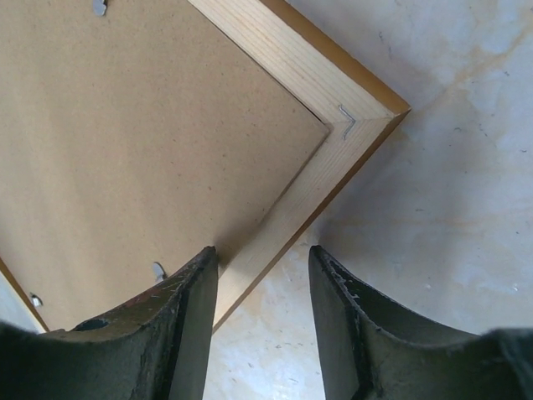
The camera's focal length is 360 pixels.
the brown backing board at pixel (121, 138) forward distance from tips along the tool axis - 2.3 inches.
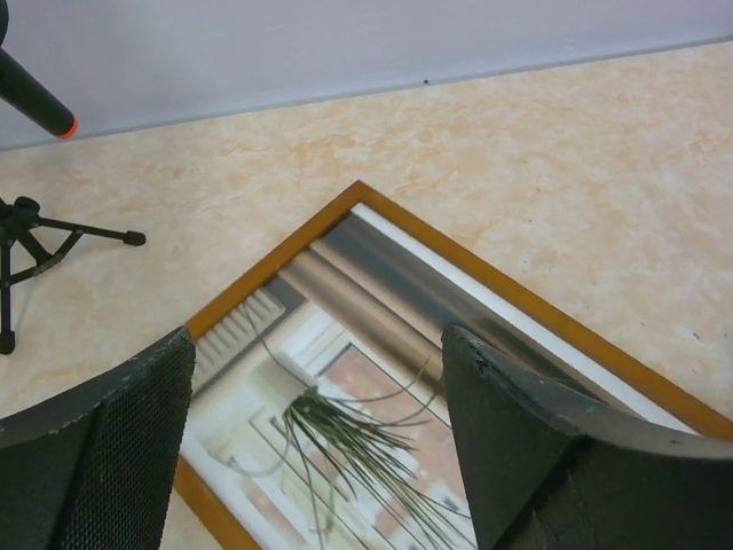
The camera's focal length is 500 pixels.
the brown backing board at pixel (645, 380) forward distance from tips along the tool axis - 4.8 inches.
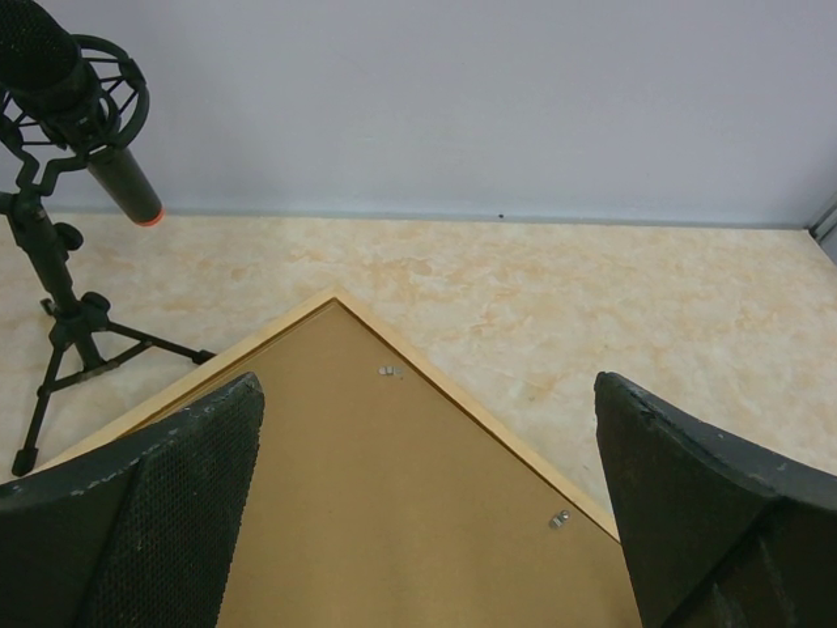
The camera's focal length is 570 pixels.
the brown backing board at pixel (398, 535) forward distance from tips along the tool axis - 2.9 inches.
